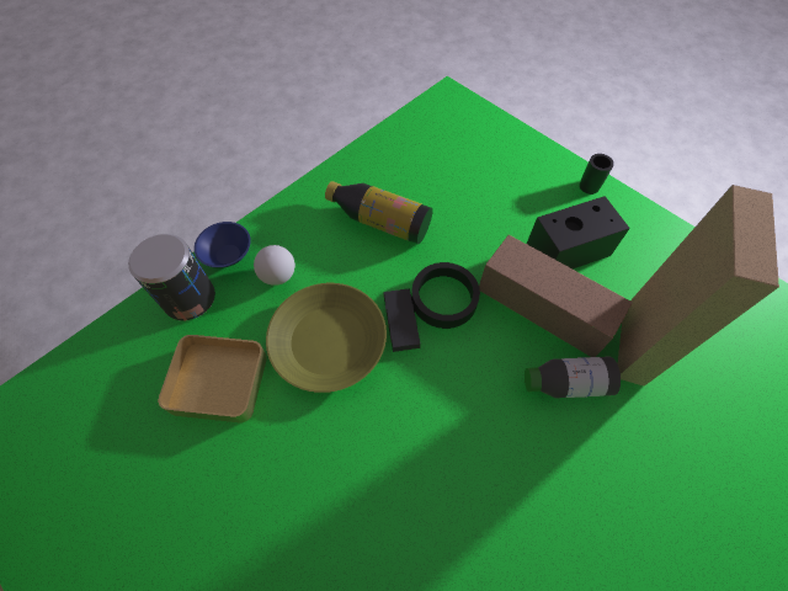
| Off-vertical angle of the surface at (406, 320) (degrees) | 90 |
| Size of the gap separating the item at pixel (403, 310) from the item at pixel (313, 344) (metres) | 0.009 |
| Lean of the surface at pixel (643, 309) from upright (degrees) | 0 |
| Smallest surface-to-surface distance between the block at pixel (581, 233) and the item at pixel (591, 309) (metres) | 0.014 |
